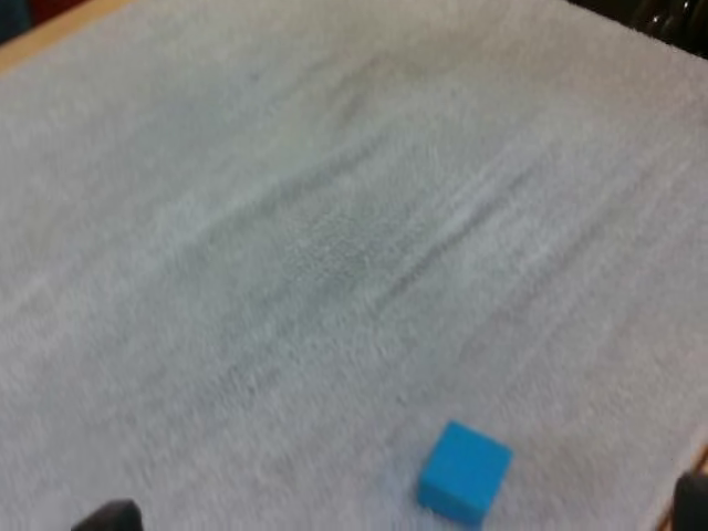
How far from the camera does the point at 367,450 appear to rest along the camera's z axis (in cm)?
36.4

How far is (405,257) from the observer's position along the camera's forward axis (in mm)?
440

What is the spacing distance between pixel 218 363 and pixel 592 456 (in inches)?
8.39

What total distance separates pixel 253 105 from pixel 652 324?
317 millimetres

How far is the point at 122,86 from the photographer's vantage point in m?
0.506

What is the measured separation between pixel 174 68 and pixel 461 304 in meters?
0.292

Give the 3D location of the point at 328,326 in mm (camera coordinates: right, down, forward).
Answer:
(-24, 30, 407)

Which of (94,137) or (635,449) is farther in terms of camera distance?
(94,137)

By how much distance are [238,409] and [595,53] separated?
0.419 metres

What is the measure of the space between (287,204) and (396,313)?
4.41 inches

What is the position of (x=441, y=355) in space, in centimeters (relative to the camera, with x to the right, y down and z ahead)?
(4.4, 4.6, 39.7)

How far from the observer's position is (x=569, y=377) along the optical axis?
0.390 metres

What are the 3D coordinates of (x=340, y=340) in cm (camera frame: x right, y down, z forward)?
(-1.7, 3.8, 40.3)

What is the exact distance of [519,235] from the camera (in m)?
0.452

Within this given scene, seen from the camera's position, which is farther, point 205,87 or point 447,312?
point 205,87

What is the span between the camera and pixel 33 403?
368mm

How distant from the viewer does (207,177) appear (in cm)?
46.5

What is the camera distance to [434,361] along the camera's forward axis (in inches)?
15.56

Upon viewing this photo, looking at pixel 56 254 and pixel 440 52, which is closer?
pixel 56 254

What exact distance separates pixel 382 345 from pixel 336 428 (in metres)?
0.058

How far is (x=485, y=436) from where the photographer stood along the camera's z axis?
0.338 metres
